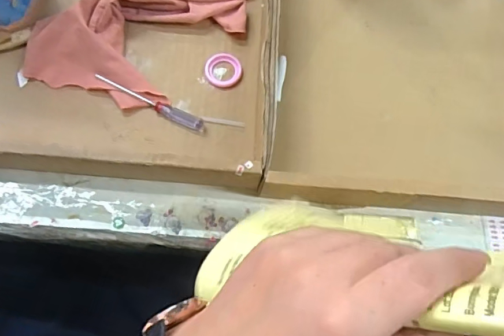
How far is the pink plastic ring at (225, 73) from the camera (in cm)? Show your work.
Opposite edges: (203, 70), (242, 70)
True size across the line of sight ≈ 4.0 cm
Size in the image = 242 - 203 = 39 px
Focal length ≈ 440 px
Distance from the camera = focal length * true size / size in the image = 440 * 4.0 / 39 = 45.1 cm
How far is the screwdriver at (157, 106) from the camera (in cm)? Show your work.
Opposite edges: (94, 77), (204, 124)
True size across the line of sight ≈ 11.9 cm
Size in the image = sqrt((204 - 94)^2 + (124 - 77)^2) = 120 px
Distance from the camera = focal length * true size / size in the image = 440 * 11.9 / 120 = 43.6 cm
